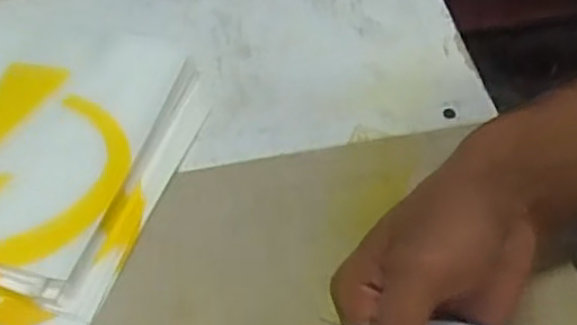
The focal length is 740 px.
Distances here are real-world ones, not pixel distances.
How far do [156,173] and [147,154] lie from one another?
1.3cm

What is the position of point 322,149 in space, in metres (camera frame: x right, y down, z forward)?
(0.020, -0.008, 0.439)

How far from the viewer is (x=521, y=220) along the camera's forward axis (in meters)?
0.335

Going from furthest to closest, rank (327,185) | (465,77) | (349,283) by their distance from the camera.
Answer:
(465,77) > (327,185) > (349,283)

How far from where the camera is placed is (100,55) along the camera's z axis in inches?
18.35

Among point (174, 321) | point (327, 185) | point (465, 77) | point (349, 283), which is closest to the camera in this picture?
point (349, 283)

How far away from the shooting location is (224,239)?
1.293 feet

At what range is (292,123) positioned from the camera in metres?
0.450

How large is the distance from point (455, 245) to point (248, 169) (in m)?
0.162

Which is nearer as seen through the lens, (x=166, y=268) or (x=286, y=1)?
(x=166, y=268)

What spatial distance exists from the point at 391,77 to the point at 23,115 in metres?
0.228

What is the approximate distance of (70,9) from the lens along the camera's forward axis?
0.504 meters

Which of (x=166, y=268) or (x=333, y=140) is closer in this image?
(x=166, y=268)

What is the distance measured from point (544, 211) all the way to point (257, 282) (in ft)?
0.478

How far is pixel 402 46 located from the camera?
1.589 ft

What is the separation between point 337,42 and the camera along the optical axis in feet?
1.603

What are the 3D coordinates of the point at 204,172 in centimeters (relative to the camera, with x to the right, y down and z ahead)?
(-4.9, 0.5, 42.9)

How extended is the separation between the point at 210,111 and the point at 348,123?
8.5 centimetres

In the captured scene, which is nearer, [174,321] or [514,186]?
[514,186]

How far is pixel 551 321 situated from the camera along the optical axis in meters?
0.371

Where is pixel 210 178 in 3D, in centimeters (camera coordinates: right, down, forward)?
(-4.5, 0.9, 42.3)

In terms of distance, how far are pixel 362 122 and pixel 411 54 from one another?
67 millimetres

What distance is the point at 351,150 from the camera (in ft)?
1.436
